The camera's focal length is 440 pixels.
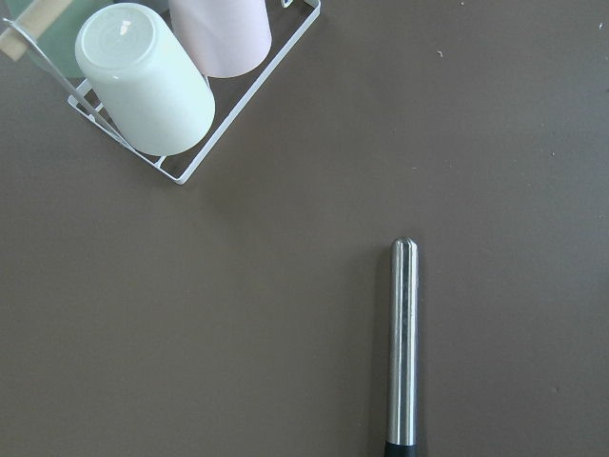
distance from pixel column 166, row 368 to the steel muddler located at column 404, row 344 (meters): 0.21
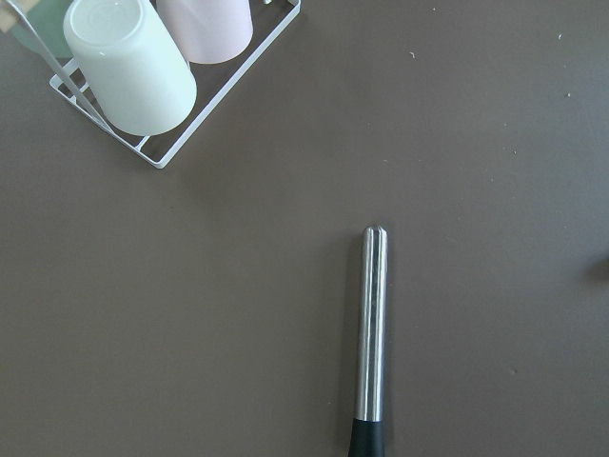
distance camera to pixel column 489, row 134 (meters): 0.46
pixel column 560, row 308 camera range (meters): 0.44
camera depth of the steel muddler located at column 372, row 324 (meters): 0.40
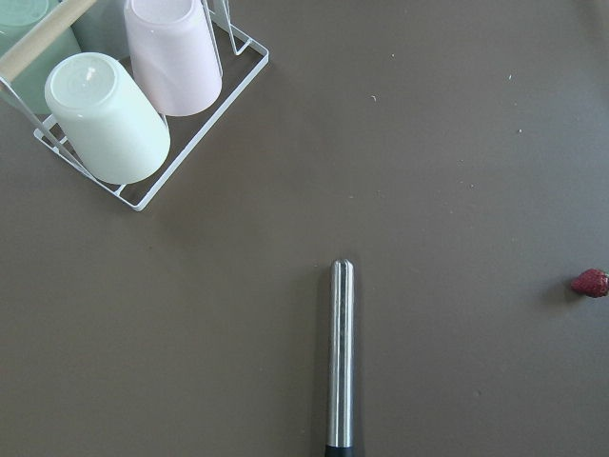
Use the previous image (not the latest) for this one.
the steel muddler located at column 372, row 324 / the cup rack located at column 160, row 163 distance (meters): 0.25
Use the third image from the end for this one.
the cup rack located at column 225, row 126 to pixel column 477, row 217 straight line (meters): 0.25
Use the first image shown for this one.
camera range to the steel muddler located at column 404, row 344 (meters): 0.38
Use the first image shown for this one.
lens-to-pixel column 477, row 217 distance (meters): 0.42
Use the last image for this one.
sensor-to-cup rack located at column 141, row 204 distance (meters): 0.44
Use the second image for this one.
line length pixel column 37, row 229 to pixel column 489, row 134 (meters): 0.45
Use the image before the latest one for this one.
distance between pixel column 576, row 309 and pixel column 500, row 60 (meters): 0.27
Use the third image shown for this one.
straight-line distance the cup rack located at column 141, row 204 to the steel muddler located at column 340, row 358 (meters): 0.25
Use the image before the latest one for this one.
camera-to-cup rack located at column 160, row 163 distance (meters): 0.42
